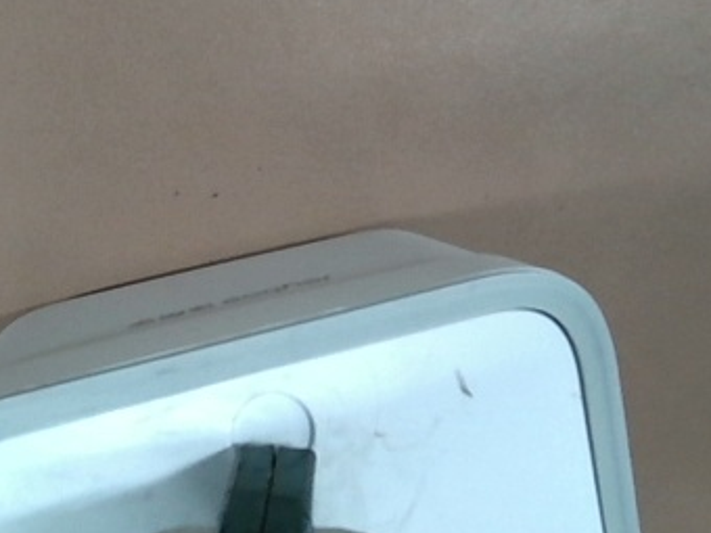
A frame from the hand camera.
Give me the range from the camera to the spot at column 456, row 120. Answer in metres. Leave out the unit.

0.279

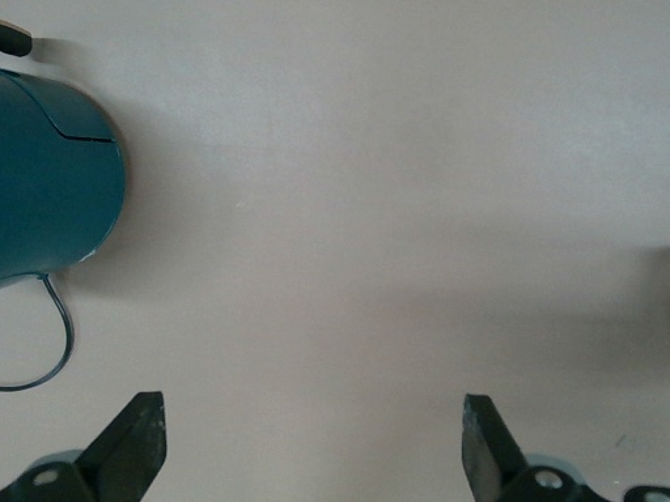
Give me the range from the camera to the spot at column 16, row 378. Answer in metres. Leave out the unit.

0.667

